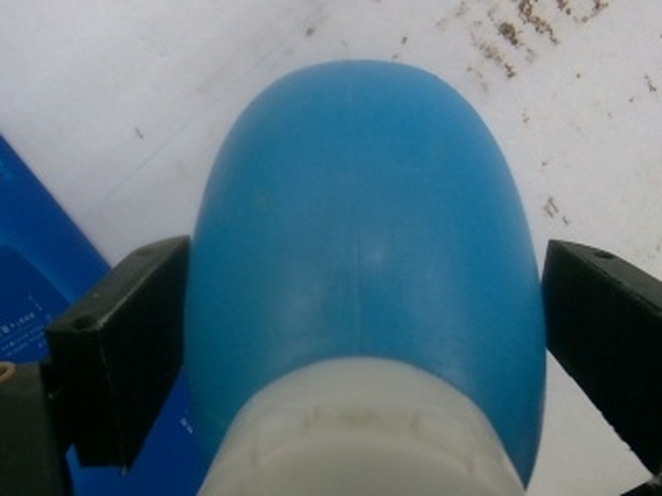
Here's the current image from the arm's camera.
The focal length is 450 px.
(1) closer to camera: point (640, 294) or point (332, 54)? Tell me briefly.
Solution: Point (640, 294) is nearer.
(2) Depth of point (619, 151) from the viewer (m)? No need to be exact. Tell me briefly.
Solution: Maybe 0.20 meters.
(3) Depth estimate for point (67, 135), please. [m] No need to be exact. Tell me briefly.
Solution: The depth is 0.22 meters.
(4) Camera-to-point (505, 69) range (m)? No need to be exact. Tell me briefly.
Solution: 0.20 meters or so.
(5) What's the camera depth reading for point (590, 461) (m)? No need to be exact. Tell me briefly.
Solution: I'd say 0.24 meters.
